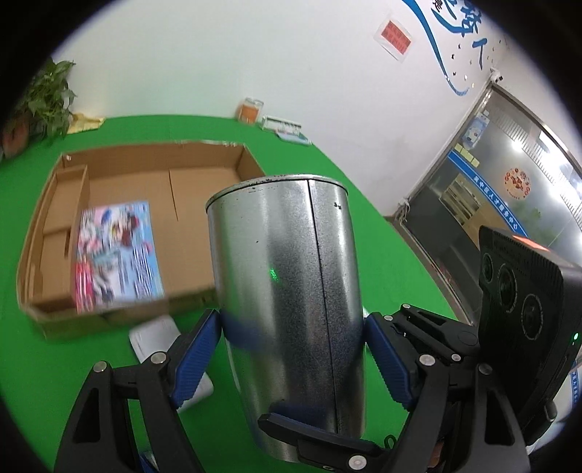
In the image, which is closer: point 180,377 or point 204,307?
point 180,377

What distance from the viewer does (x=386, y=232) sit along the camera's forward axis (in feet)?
2.031

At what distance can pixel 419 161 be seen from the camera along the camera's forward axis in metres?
1.640

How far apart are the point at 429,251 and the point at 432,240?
0.426 feet

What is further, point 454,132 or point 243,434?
point 454,132

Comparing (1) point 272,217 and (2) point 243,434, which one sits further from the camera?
(2) point 243,434

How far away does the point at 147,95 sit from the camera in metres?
0.505

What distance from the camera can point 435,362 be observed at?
6.5 cm

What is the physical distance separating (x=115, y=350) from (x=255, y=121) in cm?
84.7

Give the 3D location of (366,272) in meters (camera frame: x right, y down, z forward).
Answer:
(0.158, 0.045, 0.456)

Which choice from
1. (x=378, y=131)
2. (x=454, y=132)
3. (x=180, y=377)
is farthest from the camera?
(x=454, y=132)

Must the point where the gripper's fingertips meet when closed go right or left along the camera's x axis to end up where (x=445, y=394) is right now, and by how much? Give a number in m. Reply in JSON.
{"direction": "right", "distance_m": 0.049}

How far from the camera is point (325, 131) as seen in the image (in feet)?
3.368

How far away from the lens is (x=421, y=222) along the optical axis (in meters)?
2.101

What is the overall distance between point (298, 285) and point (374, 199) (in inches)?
76.08

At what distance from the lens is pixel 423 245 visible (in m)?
2.132

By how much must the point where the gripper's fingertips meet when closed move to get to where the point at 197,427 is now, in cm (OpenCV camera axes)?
(-10.4, 15.8, 4.2)

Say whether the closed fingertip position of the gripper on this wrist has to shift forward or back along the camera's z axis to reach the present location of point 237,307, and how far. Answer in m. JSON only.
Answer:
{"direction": "back", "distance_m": 0.031}

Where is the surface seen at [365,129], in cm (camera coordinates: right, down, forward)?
(42.8, -71.2, 112.0)

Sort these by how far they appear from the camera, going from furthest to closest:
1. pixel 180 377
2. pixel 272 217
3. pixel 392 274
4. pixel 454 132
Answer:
pixel 454 132 > pixel 392 274 > pixel 272 217 > pixel 180 377

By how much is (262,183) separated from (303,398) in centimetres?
10.0

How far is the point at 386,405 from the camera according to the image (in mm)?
273

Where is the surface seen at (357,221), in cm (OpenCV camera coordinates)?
(17.3, -8.0, 58.2)

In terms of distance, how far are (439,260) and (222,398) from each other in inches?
95.63

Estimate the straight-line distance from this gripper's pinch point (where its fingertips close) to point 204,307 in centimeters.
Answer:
17.5

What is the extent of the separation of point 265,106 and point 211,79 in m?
0.265

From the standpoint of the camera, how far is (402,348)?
0.260 ft
